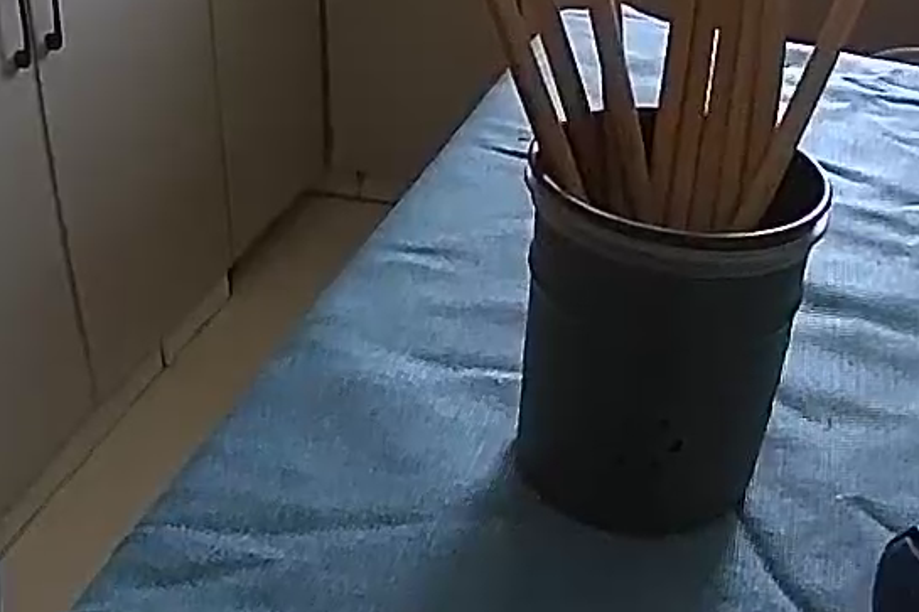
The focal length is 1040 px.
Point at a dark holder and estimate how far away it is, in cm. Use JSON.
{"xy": [666, 343], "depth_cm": 24.8}
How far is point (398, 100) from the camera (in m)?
1.818
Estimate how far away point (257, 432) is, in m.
0.313
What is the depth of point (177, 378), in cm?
145.2
